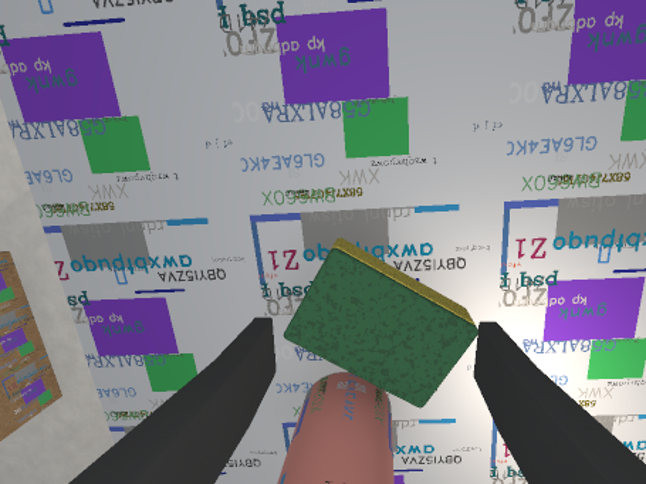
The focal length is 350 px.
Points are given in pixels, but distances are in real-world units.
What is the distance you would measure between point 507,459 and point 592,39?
0.950 feet

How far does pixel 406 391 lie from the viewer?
8.21 inches

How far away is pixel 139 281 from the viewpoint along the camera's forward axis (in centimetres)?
26.1

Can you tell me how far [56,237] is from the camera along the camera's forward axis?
264 millimetres

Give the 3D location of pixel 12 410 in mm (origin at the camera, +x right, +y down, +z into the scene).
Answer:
(-988, 563, 1248)

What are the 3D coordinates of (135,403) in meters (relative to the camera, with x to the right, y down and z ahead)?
(-0.142, 0.129, 0.287)

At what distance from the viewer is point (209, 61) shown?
0.22 m

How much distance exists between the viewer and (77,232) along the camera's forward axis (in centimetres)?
26.0

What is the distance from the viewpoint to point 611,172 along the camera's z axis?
19.1 cm

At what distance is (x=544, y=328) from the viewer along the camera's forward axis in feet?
0.71

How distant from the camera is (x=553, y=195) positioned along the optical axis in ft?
0.66

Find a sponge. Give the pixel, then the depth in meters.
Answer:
(381,324), 0.202 meters
